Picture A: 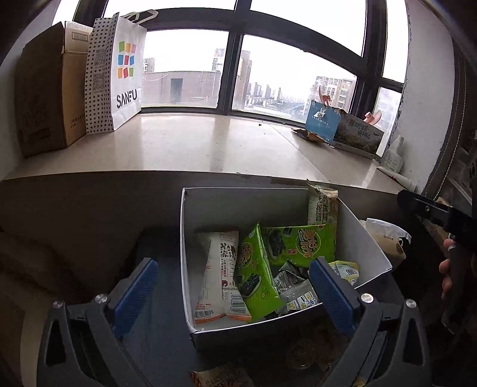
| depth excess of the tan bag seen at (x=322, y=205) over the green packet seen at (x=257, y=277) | 0.054 m |
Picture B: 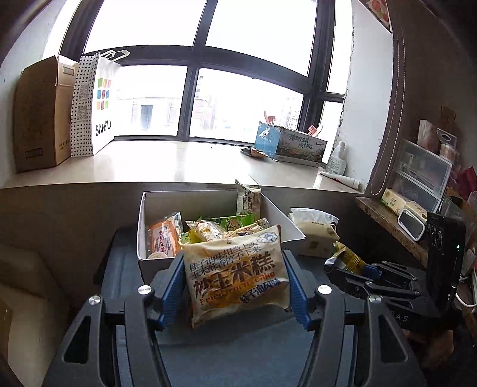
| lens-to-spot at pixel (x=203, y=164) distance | 0.573 m |
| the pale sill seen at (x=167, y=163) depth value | 0.525 m |
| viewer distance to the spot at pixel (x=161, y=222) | 0.353 m |
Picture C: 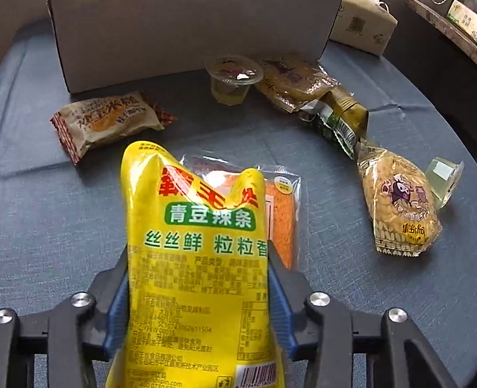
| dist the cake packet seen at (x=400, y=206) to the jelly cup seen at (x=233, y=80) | 0.152 m |
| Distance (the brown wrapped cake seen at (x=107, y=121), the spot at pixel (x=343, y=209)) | 0.170 m |
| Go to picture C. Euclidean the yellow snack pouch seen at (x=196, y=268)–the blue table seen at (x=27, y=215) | 0.119 m |
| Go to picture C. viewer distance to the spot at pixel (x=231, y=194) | 0.112 m |
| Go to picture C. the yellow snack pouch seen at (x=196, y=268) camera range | 0.092 m |
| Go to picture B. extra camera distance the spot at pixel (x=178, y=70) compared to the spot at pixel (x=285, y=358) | 0.490 m |
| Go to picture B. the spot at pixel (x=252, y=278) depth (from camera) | 0.091 m |
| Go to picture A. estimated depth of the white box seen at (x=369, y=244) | 0.238 m |
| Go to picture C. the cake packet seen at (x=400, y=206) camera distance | 0.170 m |
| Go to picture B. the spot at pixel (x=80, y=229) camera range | 0.376 m |
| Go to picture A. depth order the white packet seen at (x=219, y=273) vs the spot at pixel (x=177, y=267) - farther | the spot at pixel (x=177, y=267) |
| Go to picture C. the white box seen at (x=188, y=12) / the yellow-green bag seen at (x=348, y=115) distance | 0.150 m |
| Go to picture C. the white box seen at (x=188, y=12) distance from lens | 0.182 m |
